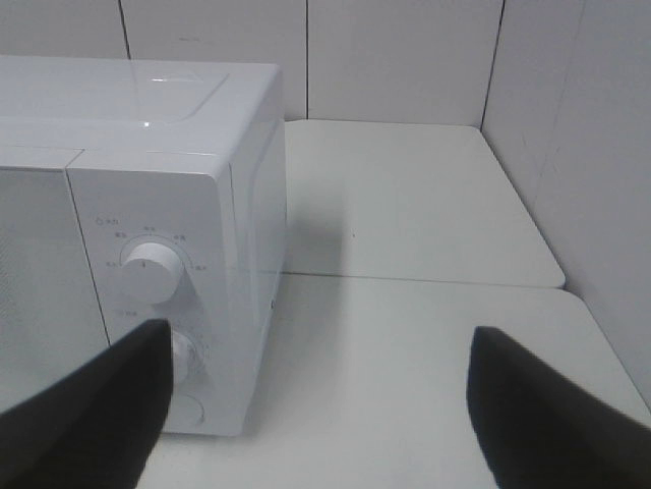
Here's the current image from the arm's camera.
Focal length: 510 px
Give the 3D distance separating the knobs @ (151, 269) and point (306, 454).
approx 20.9 cm
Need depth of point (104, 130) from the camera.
Maybe 35.3 cm.
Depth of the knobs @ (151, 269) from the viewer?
It's 31.8 cm away.
